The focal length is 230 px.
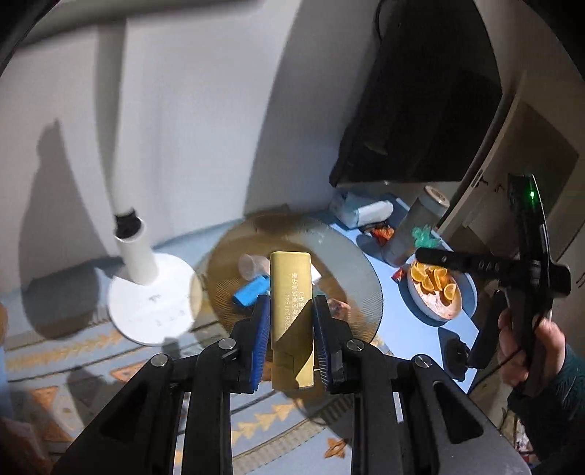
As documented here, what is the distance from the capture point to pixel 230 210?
405 millimetres

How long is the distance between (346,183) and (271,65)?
0.220 m

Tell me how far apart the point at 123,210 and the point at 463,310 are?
73.9cm

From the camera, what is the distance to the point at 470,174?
127.1 cm

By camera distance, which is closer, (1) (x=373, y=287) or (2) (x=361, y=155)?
(2) (x=361, y=155)

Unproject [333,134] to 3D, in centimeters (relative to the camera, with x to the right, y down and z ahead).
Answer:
(8.5, -21.2, 39.4)

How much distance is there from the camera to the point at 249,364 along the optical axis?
69mm

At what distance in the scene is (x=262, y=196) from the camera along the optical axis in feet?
1.393

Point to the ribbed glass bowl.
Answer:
(360, 277)

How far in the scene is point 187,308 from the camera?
29.1 centimetres

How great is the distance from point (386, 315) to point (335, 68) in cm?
45.6

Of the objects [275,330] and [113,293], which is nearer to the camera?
[275,330]

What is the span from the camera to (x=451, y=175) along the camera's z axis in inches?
25.87

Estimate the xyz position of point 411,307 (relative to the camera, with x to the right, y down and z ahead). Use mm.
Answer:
(263, 138, 421)

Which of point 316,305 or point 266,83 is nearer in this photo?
point 316,305

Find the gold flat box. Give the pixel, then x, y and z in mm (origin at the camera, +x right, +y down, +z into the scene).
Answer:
[291, 318], at (1, 40, 116)

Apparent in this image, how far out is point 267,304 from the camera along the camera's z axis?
0.112 metres

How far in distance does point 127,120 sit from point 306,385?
0.317 meters

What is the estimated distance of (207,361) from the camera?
6.6 centimetres
